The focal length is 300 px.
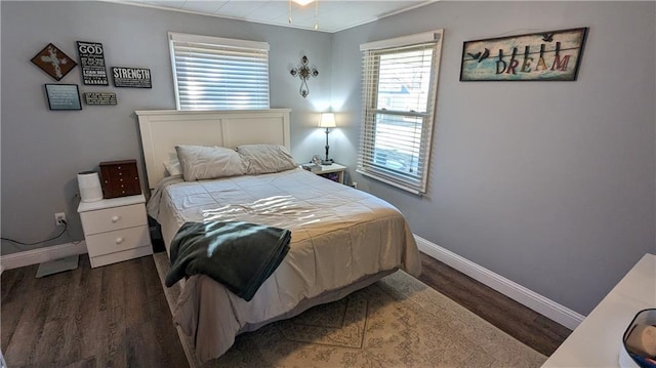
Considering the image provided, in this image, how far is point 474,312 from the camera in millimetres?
2121

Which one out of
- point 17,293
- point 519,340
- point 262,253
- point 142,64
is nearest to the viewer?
point 262,253

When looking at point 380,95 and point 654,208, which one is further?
point 380,95

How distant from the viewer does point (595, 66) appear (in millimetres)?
1697

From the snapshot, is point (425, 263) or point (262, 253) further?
point (425, 263)

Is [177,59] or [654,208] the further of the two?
[177,59]

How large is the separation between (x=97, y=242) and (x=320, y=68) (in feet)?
9.75

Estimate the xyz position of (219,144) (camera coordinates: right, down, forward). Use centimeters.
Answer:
(-118, -44, 327)

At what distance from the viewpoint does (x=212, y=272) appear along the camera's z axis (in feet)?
4.78

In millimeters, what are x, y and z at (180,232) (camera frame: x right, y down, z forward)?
(-878, 287, 1786)

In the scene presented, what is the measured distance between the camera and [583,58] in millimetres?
1732

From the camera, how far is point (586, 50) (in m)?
1.72

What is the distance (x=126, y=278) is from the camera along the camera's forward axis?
2.44 m

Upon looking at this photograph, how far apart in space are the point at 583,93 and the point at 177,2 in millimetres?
3159

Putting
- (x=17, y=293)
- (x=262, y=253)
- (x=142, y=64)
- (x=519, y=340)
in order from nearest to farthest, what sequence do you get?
(x=262, y=253) → (x=519, y=340) → (x=17, y=293) → (x=142, y=64)

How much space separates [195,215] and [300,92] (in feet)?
7.43

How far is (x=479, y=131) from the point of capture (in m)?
2.33

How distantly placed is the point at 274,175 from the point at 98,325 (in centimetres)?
177

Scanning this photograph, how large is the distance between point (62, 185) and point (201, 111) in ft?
4.47

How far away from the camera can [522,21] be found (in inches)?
77.5

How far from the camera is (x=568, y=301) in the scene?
6.51ft

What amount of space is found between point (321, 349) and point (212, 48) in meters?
2.96

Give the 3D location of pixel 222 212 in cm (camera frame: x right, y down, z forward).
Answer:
(-72, 20, 204)
